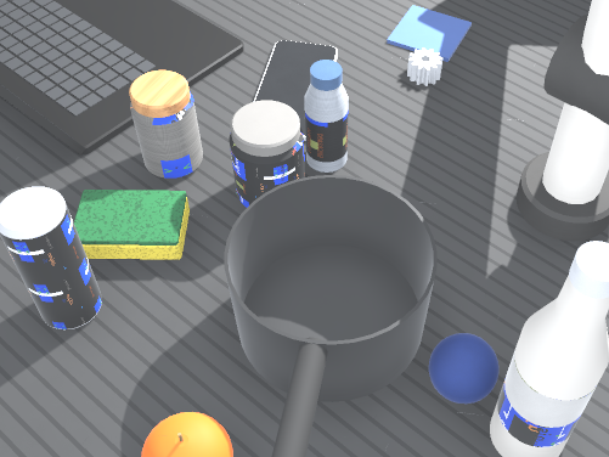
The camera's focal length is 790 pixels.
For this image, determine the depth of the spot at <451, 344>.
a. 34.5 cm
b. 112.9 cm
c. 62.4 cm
c. 62.4 cm
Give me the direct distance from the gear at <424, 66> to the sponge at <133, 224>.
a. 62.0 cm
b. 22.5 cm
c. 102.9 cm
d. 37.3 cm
d. 37.3 cm
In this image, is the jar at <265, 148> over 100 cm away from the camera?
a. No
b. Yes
a. No
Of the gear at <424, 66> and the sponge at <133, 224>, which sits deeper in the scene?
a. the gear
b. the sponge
a. the gear
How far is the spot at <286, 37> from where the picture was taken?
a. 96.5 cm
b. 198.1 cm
a. 96.5 cm
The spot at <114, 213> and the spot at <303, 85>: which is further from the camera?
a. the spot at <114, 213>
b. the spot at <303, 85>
b. the spot at <303, 85>
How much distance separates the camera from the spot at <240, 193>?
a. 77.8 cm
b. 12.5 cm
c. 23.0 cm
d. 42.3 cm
a. 77.8 cm
